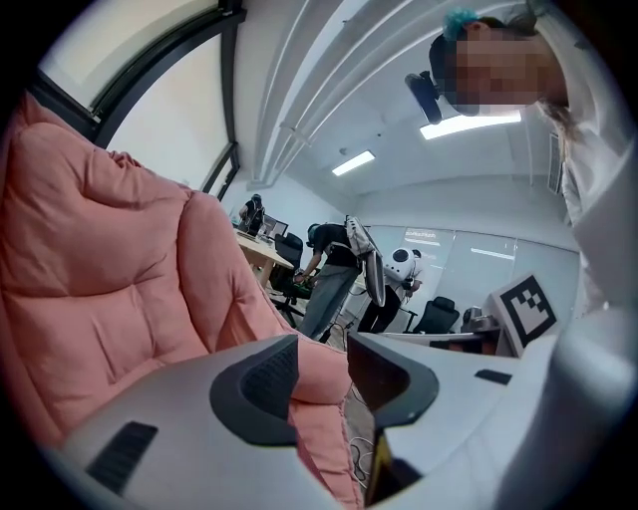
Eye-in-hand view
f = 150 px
### The spot at pixel x=307, y=204 and the spot at pixel x=391, y=224: which one is nearer to the camera?
A) the spot at pixel x=391, y=224
B) the spot at pixel x=307, y=204
A

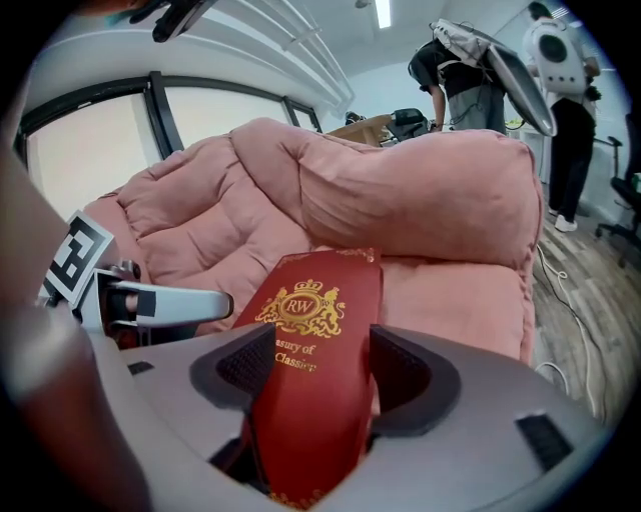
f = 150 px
### The spot at pixel x=246, y=132 and the spot at pixel x=334, y=179: which one is nearer to the camera?
A) the spot at pixel x=246, y=132
B) the spot at pixel x=334, y=179
B

